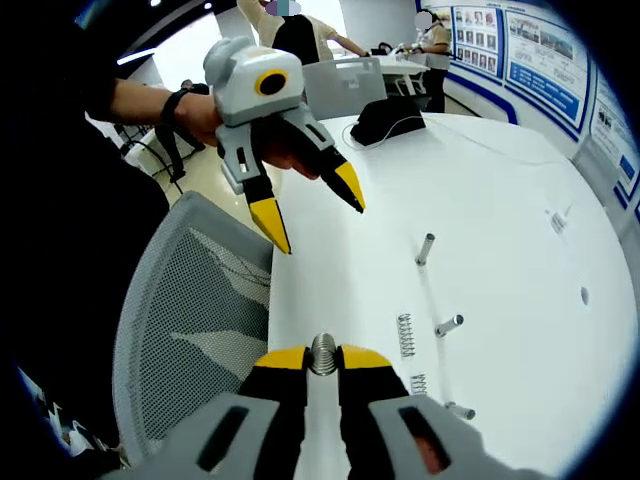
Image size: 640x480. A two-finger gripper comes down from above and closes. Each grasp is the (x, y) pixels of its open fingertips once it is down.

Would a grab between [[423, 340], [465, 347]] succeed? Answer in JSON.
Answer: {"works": false, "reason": "slips"}

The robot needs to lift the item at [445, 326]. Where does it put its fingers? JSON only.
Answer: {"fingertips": [[442, 314], [454, 339]]}

